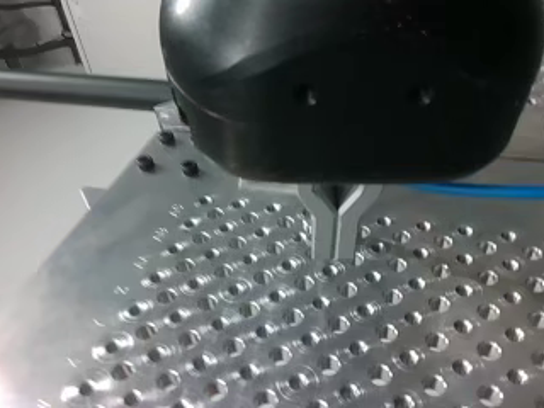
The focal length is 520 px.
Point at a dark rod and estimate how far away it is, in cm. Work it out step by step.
Location: (60, 89)
Edge pixels: (48, 101), (50, 74)
Apparent size = √((50 − 48)² + (101 − 74)²) = 27 px
Physical size ≈ 2.5 cm
Depth = focal length × physical size ÷ apparent size = 520 × 2.5 ÷ 27 = 48.1 cm
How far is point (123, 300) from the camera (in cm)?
23.7
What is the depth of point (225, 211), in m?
0.28
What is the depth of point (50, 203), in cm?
144.1
